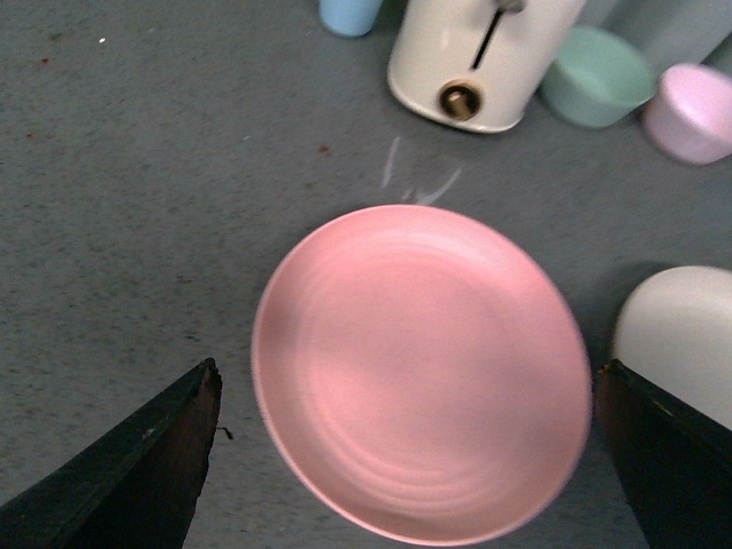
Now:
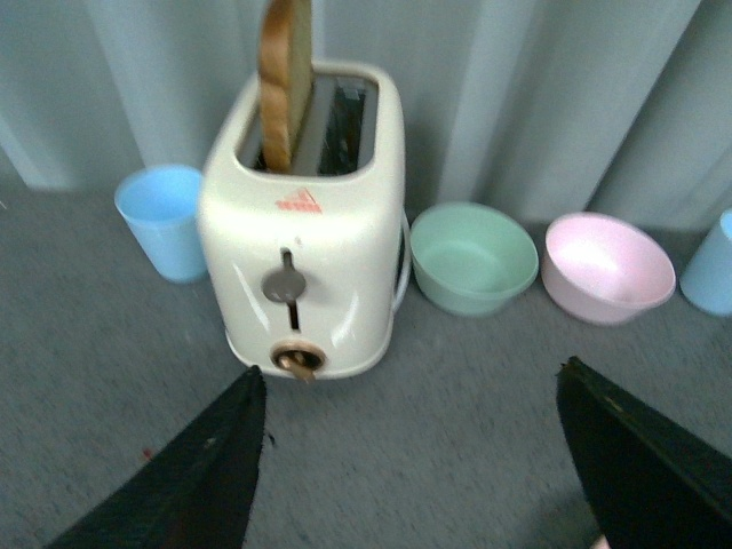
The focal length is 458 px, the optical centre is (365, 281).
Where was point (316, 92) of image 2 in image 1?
out of view
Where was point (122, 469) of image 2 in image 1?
[307, 154]
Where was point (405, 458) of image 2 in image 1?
[522, 204]
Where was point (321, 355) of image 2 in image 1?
[482, 101]
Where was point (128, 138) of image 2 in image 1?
out of view
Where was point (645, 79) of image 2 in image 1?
out of view
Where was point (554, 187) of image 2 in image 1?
[680, 33]
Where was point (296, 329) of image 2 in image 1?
[474, 68]
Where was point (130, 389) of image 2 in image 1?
[306, 103]
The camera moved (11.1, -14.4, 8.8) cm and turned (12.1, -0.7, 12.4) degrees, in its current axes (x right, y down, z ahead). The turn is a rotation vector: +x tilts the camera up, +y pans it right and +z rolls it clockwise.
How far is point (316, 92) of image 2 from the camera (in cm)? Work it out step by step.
Same point in image 1: out of view, so can't triangulate
Estimated depth: about 35.2 cm
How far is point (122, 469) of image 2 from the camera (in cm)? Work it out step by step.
Same point in image 1: (307, 154)
Lens distortion: small
With the camera's turn undone = (307, 154) rotated by (-12.1, 0.7, -12.4) degrees = (300, 267)
Disparity in y = 267 - 469 = -202 px
Pixels from centre = 267 - 281 = -14 px
Depth = (focal length * move down - pixels from centre * move ahead) / disparity = (458 * (-14.4) - (-14) * 8.8) / (-202) = (-6595.2 - (-123.2)) / (-202) = -6472 / (-202) = 32.0 cm
